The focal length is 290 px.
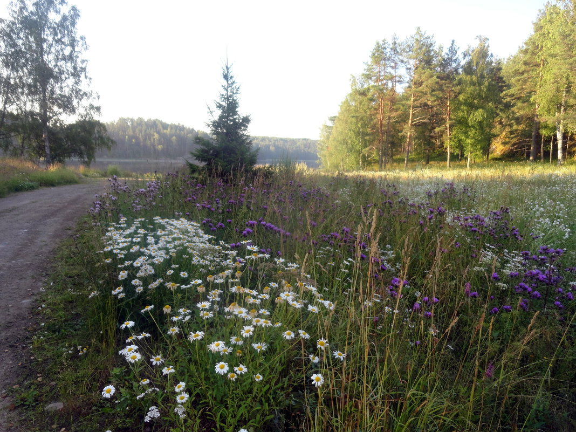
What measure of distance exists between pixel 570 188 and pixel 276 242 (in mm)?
8430

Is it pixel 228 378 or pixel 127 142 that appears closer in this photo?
pixel 228 378

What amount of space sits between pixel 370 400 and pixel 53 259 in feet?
15.2

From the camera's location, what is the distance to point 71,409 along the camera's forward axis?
1763 millimetres

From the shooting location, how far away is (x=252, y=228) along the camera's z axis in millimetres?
4242

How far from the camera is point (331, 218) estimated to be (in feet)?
16.5

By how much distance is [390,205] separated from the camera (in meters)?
5.60

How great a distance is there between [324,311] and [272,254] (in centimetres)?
134

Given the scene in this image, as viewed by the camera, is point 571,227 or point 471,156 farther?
point 471,156

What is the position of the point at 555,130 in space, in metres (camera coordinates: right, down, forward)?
(23.34, -7.43, 24.84)

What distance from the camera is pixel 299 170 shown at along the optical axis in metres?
11.8

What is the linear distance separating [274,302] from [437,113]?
35610 millimetres

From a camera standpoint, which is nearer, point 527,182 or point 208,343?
point 208,343

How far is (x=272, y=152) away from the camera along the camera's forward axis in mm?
18672

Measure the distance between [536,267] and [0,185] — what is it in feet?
44.3

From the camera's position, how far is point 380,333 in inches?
92.2

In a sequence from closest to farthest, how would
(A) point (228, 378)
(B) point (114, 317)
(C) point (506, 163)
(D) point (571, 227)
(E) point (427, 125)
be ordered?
1. (A) point (228, 378)
2. (B) point (114, 317)
3. (D) point (571, 227)
4. (C) point (506, 163)
5. (E) point (427, 125)

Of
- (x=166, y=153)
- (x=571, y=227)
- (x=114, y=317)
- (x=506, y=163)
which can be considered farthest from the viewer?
(x=166, y=153)

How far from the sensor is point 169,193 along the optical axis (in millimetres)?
5945

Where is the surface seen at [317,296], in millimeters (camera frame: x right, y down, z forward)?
(226, 617, 2189)

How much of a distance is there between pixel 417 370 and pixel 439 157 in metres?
46.3

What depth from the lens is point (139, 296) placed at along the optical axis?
268cm

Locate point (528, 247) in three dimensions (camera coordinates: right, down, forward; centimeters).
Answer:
(347, 45, 411)
